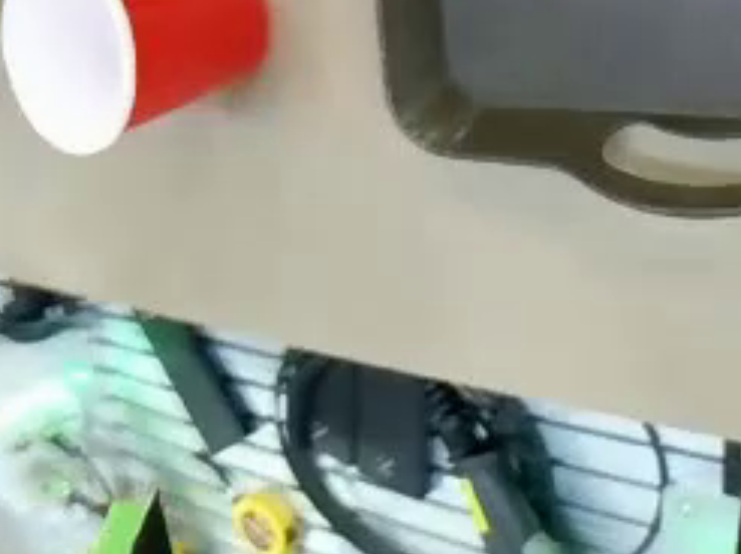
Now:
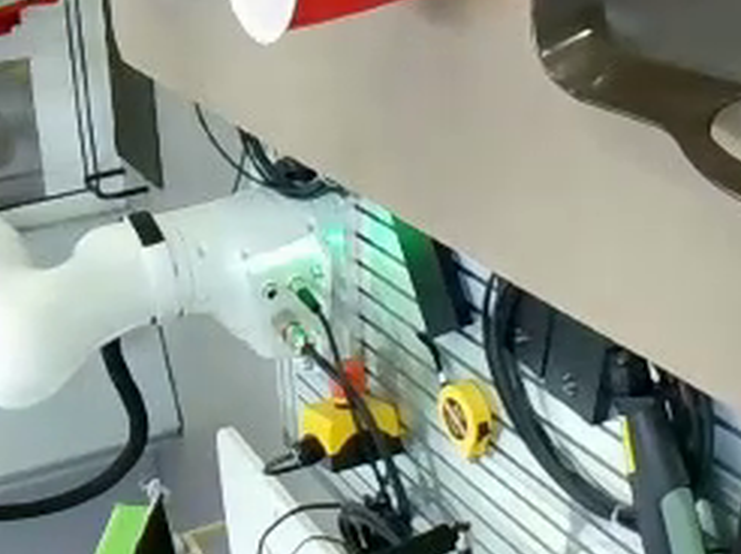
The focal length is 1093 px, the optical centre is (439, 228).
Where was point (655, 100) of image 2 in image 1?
[532, 142]
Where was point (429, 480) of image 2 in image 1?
out of view
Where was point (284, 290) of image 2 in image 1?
[36, 440]
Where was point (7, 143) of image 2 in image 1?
out of view
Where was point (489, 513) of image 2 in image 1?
out of view
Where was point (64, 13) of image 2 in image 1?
out of view
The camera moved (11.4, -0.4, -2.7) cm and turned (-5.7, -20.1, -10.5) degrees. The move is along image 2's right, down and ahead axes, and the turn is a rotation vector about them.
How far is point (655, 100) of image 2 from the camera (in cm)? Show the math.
In image 1: (532, 142)
Lens distortion: small
With the camera's turn undone = (532, 142) rotated by (5.7, 20.1, 10.5) degrees = (977, 75)
Shift in x = 977 − 655 = 322 px
Pixels from centre = 977 − 439 = 538 px
Depth = (focal length × move right − pixels from centre × move ahead) / shift = (1093 × 11.4 − 538 × (-2.7)) / 322 = (12460.2 − (-1452.6)) / 322 = 13912.8 / 322 = 43.2 cm
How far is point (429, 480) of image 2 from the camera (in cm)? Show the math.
In image 1: out of view, so can't triangulate
Depth ≈ 106.2 cm
